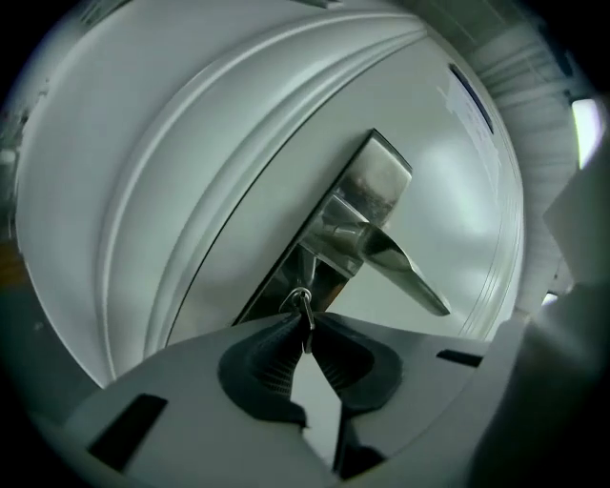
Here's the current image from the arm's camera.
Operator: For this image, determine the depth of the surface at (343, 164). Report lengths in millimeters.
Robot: Maybe 132 mm.
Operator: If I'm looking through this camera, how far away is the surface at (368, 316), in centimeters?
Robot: It's roughly 16.9 cm from the lens.
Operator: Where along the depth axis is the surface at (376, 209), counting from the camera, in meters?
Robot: I'd estimate 0.140 m.
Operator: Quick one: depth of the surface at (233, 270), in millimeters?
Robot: Roughly 127 mm.
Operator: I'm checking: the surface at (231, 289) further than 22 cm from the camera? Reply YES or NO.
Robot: NO
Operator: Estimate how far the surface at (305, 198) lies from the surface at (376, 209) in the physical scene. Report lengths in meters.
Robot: About 0.075 m, straight-line.
